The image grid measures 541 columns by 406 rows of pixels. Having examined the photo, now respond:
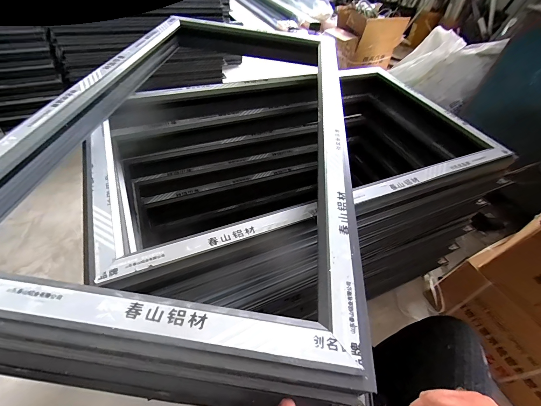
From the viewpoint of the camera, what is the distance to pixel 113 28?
143.8 cm

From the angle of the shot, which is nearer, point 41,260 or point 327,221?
point 327,221

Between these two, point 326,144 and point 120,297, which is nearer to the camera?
point 120,297

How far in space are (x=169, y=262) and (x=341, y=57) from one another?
2289mm

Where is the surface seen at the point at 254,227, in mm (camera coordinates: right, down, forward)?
(-24, 37, 403)

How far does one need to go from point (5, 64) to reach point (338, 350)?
185.5 cm

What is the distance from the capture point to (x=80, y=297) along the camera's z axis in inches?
9.45

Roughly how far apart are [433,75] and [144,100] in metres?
1.489

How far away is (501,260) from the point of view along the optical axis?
749 millimetres

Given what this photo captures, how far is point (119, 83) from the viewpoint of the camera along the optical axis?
58.6cm

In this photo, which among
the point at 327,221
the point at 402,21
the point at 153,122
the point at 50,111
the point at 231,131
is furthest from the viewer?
the point at 402,21

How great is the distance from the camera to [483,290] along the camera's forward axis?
2.681 ft

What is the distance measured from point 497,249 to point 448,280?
0.585 ft

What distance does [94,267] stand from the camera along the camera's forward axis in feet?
1.129

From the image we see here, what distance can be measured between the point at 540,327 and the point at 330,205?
2.663 ft

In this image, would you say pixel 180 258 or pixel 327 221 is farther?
pixel 180 258

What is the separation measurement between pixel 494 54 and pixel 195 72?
4.975 ft

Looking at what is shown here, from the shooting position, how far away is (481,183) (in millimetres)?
636

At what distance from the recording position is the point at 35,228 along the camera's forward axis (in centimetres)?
108.8

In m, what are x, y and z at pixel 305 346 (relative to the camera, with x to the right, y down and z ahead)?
(0.030, 0.124, 0.231)

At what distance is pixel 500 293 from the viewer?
2.552 ft

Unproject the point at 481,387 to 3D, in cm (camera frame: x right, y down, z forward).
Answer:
(30.6, 26.8, 38.8)

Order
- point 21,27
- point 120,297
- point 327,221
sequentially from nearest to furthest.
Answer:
point 120,297 → point 327,221 → point 21,27
